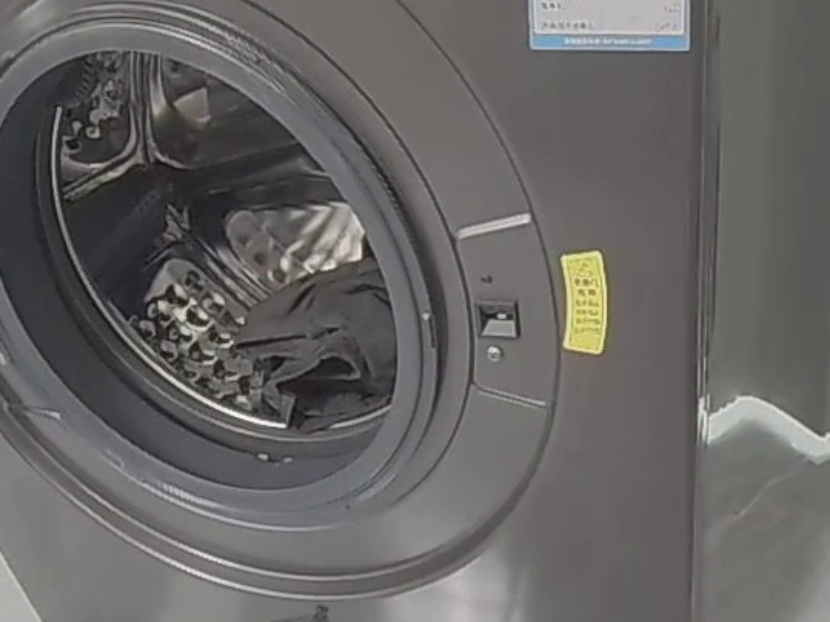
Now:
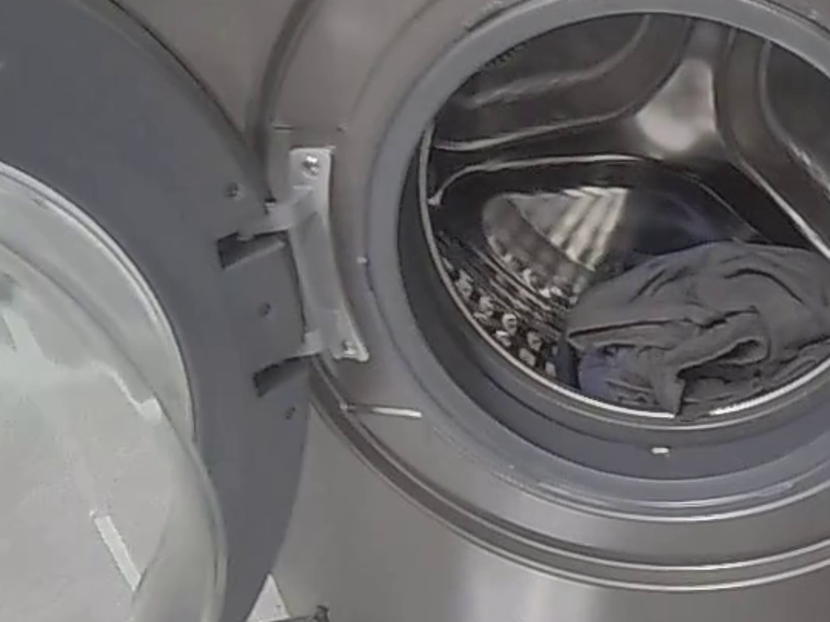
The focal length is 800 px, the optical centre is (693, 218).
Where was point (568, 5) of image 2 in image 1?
[52, 50]
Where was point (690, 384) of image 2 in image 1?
[307, 397]
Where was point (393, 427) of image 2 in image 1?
[47, 426]
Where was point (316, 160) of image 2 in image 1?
out of view
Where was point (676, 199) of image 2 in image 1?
hidden
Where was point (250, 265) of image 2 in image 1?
out of view
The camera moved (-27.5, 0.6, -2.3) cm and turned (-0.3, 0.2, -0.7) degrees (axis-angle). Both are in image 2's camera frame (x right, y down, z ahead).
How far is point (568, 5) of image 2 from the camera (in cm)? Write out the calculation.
In image 1: (52, 50)
Lens distortion: too large to triangulate
Depth ≈ 36.4 cm
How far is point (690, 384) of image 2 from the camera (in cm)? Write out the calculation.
In image 1: (307, 397)
Lens distortion: too large to triangulate
Depth ≈ 54.8 cm
